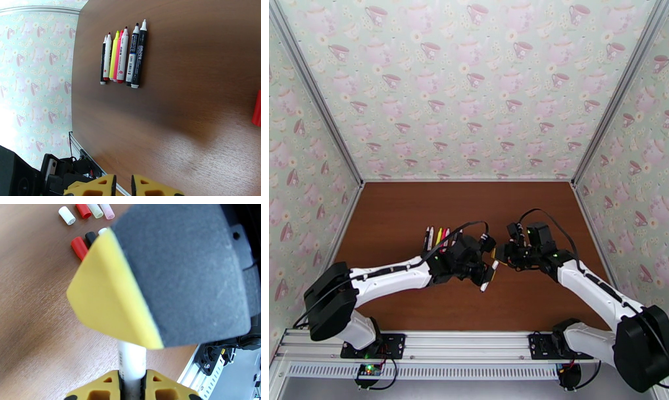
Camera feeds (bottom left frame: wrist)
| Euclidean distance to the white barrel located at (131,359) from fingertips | 2.6 centimeters |
